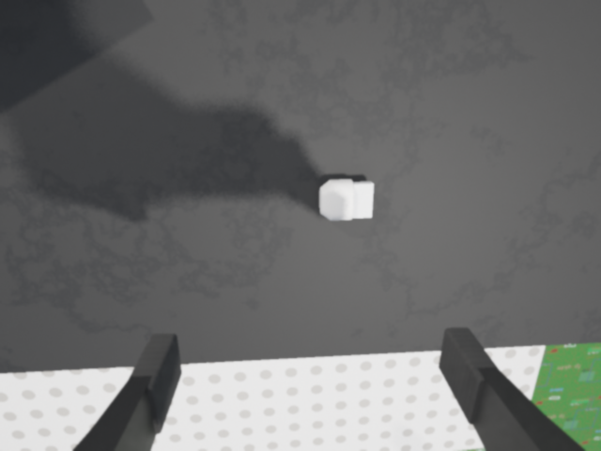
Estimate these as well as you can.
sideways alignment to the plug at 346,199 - Right 27 mm
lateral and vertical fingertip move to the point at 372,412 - Right 60 mm and down 158 mm
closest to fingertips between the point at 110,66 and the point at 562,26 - The point at 110,66
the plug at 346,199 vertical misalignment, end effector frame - Up 34 mm
